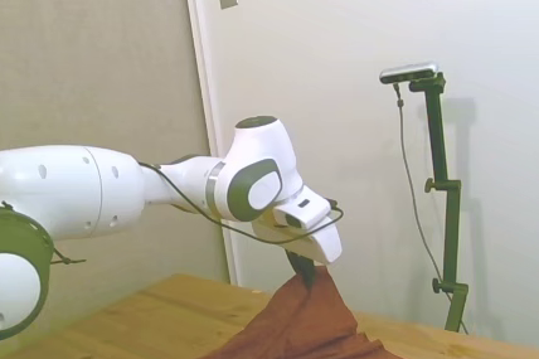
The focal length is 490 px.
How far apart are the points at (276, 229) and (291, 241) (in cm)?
3.8
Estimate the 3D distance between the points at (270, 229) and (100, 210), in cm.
41.6
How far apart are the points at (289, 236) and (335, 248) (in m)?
0.09
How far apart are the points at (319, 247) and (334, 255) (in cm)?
3.1
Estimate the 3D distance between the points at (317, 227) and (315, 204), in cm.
3.7
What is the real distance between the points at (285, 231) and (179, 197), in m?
0.20
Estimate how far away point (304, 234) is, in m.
0.83
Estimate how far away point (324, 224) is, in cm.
80.0
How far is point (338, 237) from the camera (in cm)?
81.4
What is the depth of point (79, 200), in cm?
52.5
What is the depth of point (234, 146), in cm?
74.9
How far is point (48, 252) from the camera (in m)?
0.48
